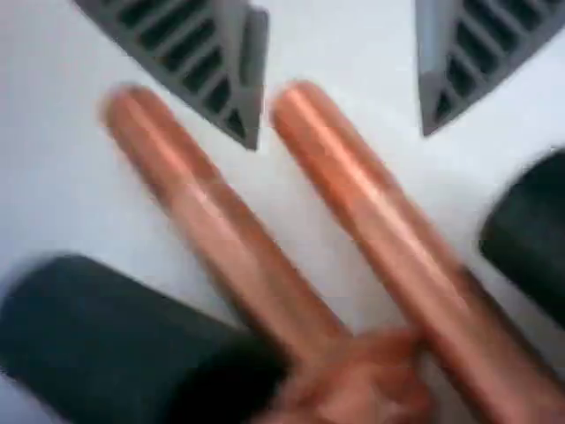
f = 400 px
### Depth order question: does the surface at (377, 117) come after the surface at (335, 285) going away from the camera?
no

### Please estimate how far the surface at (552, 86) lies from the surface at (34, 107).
The 3D distance between the surface at (552, 86) and the surface at (34, 107) comes to 151 mm.

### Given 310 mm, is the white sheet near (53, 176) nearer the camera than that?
yes

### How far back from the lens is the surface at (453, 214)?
In camera coordinates, the surface at (453, 214) has a depth of 132 mm.

